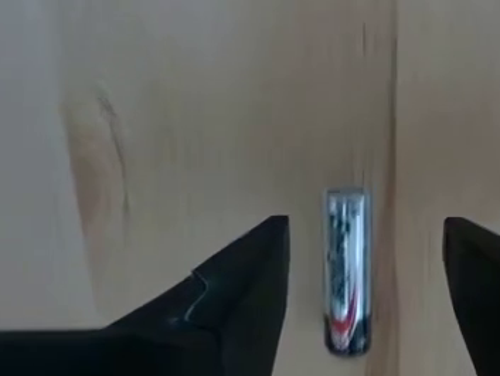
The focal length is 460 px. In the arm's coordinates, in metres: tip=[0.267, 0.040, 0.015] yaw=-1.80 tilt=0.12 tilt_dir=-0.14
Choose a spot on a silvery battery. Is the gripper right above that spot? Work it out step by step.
Silvery battery: pixel (346, 270)
Going straight down, the gripper lands at: (360, 209)
Offset right in the picture ≈ -0.004 m
Offset up in the picture ≈ -0.016 m
Picture right, in the arm's axes = (cos(yaw), sin(yaw)) = (cos(-1.80), sin(-1.80)) = (-0.227, -0.974)
Picture up, in the arm's axes = (-sin(yaw), cos(yaw)) = (0.974, -0.227)
Move = offset right × picture right + offset up × picture up = -0.004 × (-0.227, -0.974) + (-0.016) × (0.974, -0.227) = (-0.015, 0.008) m
New position = tip + move = (0.267, 0.040) + (-0.015, 0.008) = (0.252, 0.048) m
Length of the move = √((-0.015)² + 0.008²) = 0.017 m
Lined up (within 0.02 m)? 0.017 < 0.02, so yes
